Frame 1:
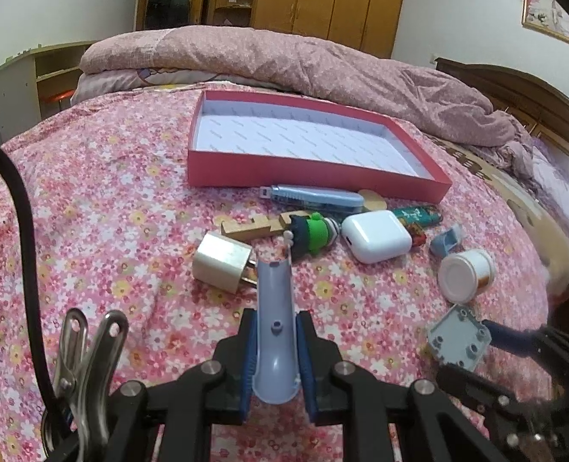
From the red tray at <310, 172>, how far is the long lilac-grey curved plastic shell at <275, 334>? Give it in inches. Approximately 6 inches
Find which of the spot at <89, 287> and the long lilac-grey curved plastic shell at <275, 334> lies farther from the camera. The spot at <89, 287>
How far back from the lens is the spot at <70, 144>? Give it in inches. Approximately 8 inches
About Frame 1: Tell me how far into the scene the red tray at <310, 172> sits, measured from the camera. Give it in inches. Approximately 8 inches
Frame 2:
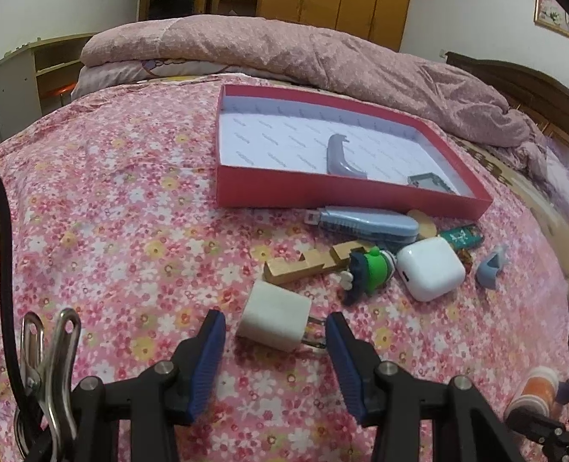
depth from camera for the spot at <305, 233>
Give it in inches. Approximately 7 inches
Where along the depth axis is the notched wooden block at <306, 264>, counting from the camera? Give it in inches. Approximately 6 inches
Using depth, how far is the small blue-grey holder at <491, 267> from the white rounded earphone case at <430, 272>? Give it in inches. Approximately 3 inches
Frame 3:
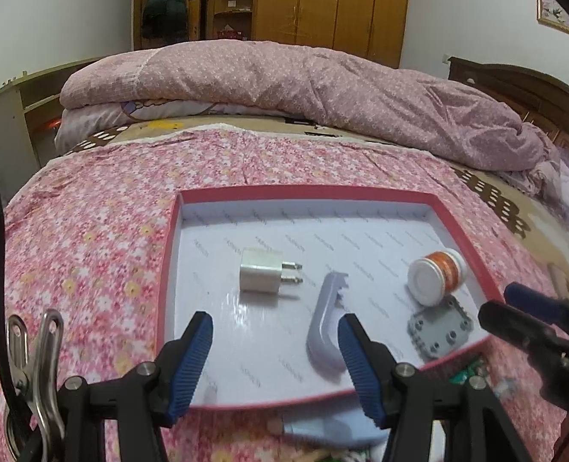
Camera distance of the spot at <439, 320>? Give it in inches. Approximately 7 inches
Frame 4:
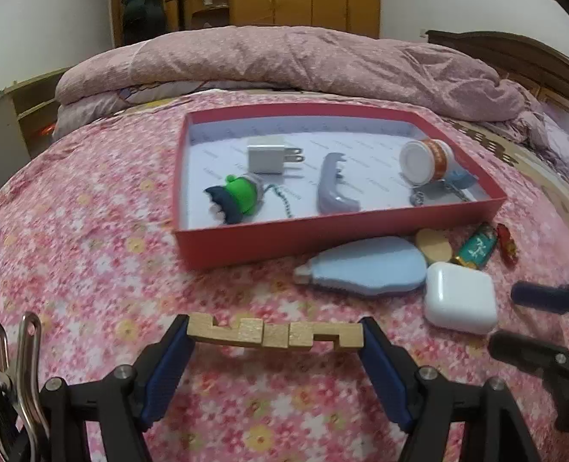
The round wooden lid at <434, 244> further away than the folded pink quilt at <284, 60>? No
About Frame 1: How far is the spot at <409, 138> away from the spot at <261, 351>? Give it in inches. Approximately 14 inches
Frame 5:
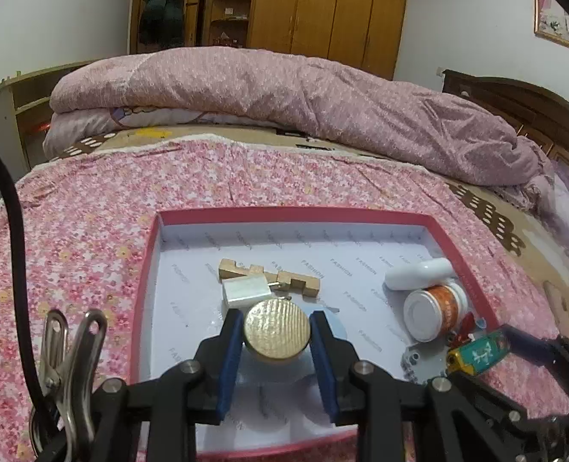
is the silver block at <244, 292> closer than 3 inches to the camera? No
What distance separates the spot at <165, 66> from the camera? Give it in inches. Approximately 20 inches
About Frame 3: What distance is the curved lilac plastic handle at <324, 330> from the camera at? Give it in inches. Approximately 6 inches
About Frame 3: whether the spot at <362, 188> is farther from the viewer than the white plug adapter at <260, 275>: Yes
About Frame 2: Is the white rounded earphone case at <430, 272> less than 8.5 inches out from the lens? Yes
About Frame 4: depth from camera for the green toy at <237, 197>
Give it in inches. Approximately 6 inches
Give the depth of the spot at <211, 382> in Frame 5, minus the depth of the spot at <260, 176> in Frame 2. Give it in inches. -3 inches
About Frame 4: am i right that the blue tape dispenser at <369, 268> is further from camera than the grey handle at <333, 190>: No
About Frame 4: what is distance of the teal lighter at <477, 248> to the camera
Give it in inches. Approximately 6 inches
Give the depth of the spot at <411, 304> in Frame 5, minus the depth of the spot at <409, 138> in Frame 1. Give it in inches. -6 inches
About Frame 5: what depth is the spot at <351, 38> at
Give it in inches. Approximately 85 inches
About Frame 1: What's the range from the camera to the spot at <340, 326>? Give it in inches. Approximately 6 inches
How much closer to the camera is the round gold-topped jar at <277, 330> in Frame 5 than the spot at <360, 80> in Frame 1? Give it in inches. 23 inches
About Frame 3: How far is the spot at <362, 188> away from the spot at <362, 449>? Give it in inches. Approximately 9 inches
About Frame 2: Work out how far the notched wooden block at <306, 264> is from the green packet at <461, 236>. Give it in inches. Approximately 6 inches
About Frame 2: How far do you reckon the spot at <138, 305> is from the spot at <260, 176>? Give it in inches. Approximately 4 inches
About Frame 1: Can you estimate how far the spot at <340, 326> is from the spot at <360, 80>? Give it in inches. Approximately 31 inches
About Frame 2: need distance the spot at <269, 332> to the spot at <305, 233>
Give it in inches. Approximately 3 inches
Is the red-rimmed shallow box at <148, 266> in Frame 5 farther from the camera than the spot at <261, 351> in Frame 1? Yes
